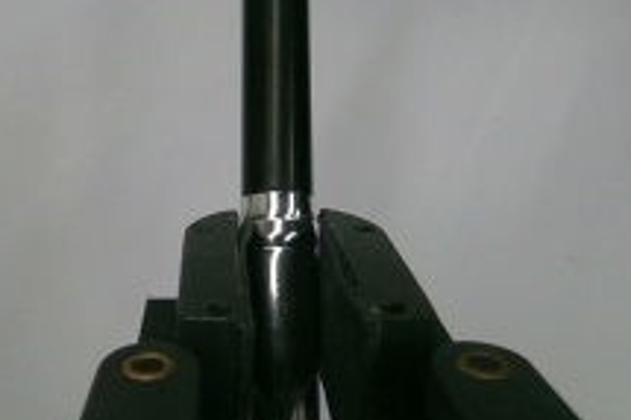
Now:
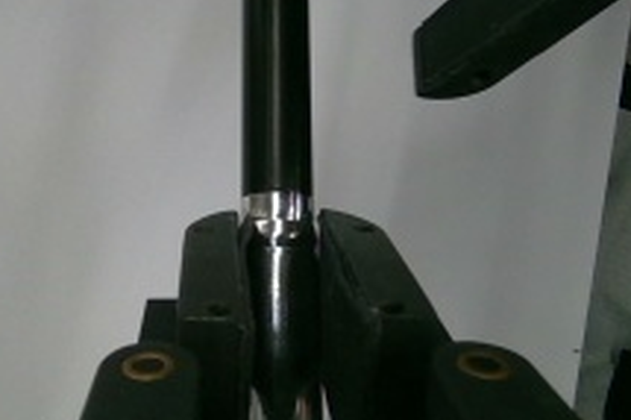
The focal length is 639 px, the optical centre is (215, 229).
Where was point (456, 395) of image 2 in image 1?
on the gripper
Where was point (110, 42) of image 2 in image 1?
[329, 17]
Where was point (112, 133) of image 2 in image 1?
[323, 98]
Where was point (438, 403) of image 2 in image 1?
on the gripper
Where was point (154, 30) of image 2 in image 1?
[372, 12]
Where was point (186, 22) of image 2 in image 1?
[405, 8]
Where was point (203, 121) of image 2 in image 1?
[413, 100]
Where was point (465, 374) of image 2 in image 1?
on the gripper
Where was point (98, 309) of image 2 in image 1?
hidden
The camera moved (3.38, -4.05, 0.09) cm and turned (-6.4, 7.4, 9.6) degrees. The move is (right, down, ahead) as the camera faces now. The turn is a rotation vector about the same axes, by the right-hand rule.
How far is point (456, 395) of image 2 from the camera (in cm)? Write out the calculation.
Match in image 1: it moves with the camera, so can't triangulate
Depth by eye ~ 6.4 cm
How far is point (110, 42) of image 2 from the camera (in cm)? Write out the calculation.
Match in image 1: (329, 17)
Lens distortion: small
With the camera's turn undone = (329, 17) rotated by (6.4, -7.4, -9.6) degrees = (205, -72)
Disparity in y = -72 - 42 = -114 px
Pixels from centre = -72 - 229 = -301 px
Depth = (focal length * move down - pixels from centre * move ahead) / disparity = (639 * (-4.05) - (-301) * 0.09) / (-114) = (-2587.95 - (-27.09)) / (-114) = -2560.86 / (-114) = 22.5 cm
